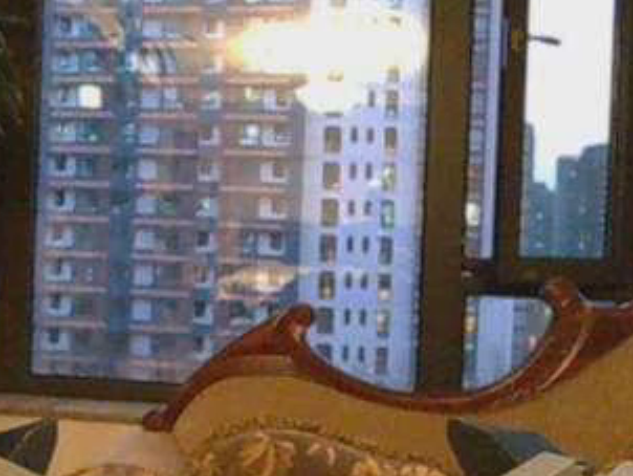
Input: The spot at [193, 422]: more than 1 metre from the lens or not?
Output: Yes.
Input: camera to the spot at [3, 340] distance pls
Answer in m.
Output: 2.31 metres.
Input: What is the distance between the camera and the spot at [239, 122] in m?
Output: 2.36 metres.
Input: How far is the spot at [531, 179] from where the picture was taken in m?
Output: 2.36 metres.
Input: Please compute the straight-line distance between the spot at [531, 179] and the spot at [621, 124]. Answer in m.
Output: 0.28 metres.
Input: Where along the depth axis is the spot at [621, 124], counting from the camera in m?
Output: 2.38 metres.
